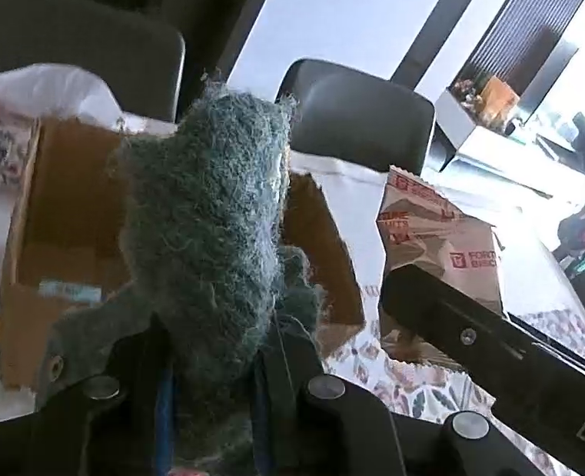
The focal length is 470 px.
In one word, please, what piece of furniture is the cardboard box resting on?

Table

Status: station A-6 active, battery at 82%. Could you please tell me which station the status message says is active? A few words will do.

Station A-6

distance camera the open cardboard box at [64, 240]
Report lengths in centimeters. Digits only.

39.3

How far apart, point to point, are the packet at [440, 240] and the spot at [56, 94]? Report lengths in centimeters. Digits only.

40.0

Give me the range from the camera to the packet at [440, 240]. Report lengths in centimeters. Digits only.

17.5

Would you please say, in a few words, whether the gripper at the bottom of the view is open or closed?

Closed on fuzzy grey-green material

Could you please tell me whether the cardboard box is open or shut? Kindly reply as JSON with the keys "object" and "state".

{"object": "cardboard box", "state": "open"}

